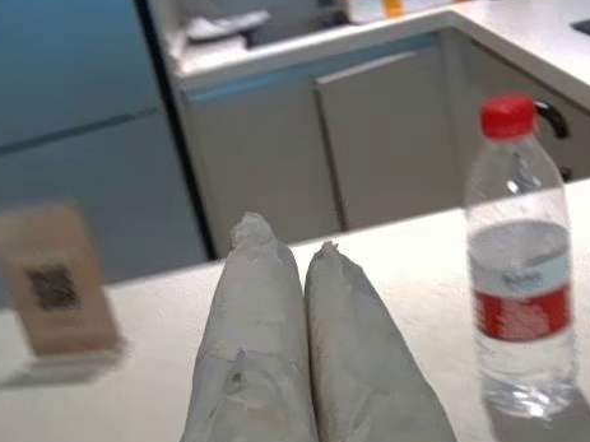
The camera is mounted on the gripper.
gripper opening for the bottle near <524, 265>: 6.4 centimeters
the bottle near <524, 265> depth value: 51.0 centimeters
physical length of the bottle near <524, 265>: 21.5 centimeters
